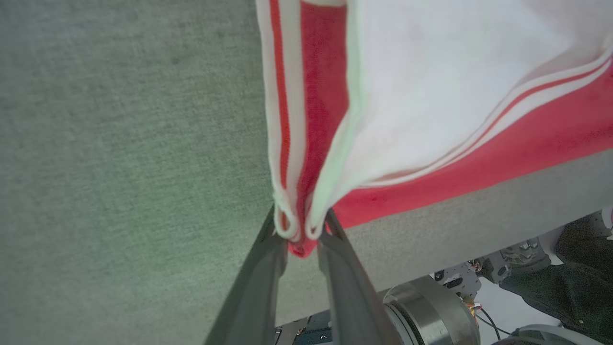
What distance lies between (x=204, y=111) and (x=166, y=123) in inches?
0.62

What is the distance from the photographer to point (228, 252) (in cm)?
12.6

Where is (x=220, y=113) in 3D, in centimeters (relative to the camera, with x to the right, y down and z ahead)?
(-3.5, -2.1, 9.7)

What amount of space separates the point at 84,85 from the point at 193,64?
0.134 feet

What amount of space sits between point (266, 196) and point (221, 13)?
0.254 ft

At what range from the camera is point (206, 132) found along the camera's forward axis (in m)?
0.099

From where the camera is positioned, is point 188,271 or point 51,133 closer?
point 51,133

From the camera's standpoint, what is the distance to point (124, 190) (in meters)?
0.102

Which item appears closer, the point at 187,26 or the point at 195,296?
the point at 187,26

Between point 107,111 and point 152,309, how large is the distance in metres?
0.112

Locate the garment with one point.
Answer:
(431, 96)

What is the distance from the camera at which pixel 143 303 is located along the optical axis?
12.9 cm

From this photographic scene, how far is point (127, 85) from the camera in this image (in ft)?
0.285

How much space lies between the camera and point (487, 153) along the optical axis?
14.3cm

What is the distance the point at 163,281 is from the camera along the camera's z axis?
0.125 meters

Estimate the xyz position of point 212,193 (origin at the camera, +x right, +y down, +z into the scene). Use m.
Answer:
(-0.043, 0.013, 0.110)

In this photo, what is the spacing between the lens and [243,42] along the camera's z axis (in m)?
0.089

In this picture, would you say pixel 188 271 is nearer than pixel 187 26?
No
